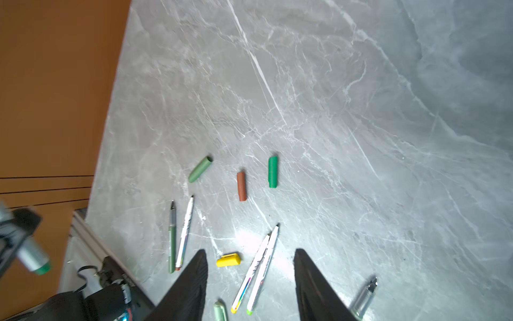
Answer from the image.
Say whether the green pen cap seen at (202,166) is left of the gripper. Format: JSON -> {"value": true}
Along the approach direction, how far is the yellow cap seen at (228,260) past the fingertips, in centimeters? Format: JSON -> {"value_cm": 11.8}
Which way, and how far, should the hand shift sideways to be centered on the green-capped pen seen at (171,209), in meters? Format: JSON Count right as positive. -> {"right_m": -0.149}
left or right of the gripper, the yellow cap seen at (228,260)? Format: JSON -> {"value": "left"}
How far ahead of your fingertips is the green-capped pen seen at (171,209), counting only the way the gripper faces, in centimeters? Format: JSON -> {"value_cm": 20.6}
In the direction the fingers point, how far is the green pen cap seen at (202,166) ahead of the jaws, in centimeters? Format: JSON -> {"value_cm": 20.9}
